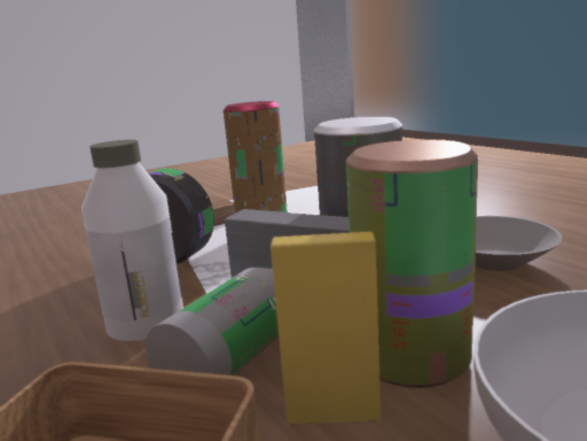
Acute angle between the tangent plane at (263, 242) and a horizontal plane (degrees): 90
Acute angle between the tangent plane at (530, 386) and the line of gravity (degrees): 58
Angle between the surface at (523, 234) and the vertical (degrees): 49
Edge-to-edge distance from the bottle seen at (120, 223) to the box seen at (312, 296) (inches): 5
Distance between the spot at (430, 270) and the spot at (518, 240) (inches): 9
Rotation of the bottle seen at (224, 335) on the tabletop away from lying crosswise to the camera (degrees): 59
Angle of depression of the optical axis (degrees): 17
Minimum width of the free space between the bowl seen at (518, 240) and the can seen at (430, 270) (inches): 3
